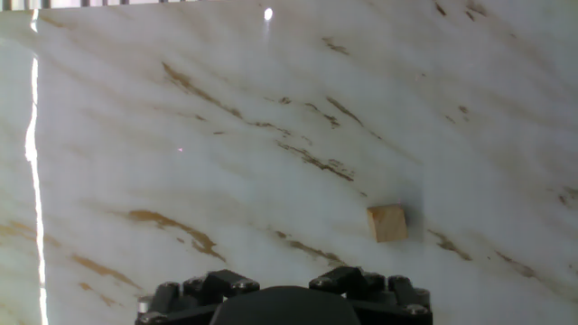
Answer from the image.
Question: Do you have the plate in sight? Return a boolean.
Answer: False

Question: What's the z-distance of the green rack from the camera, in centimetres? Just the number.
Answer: Not in view

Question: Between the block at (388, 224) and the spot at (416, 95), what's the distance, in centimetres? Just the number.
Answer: 13.6

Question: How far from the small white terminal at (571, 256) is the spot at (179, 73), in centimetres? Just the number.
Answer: Not in view

